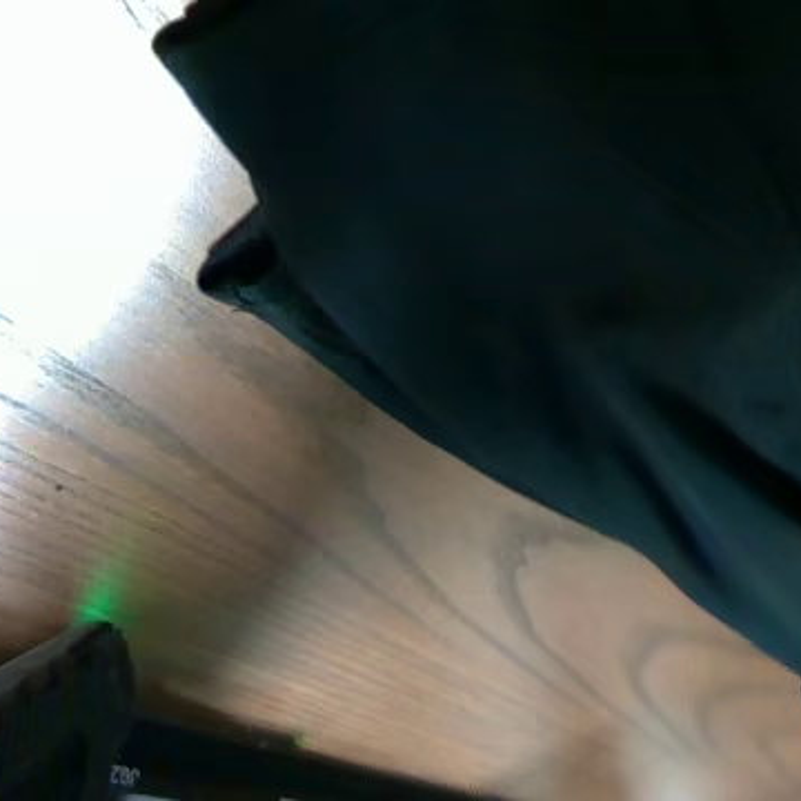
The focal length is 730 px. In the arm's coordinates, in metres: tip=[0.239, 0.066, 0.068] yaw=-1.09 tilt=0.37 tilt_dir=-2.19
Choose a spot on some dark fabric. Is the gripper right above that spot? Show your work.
Dark fabric: at (606, 225)
Going straight down, the gripper lands at: (407, 331)
Error right in the image ~ 0.036 m
Error up in the image ~ 0.023 m
Image right, in the arm's axes = (cos(yaw), sin(yaw)) = (cos(-1.09), sin(-1.09)) = (0.462, -0.887)
Image up, in the arm's axes = (-sin(yaw), cos(yaw)) = (0.887, 0.462)
Move = error right * image right + error up * image up = 0.036 * (0.462, -0.887) + 0.023 * (0.887, 0.462) = (0.037, -0.021) m
New position = tip + move = (0.239, 0.066) + (0.037, -0.021) = (0.276, 0.045) m
Length of the move = sqrt(0.037**2 + (-0.021)**2) = 0.043 m
Lined up (within 0.02 m)? 0.043 >= 0.02, so no
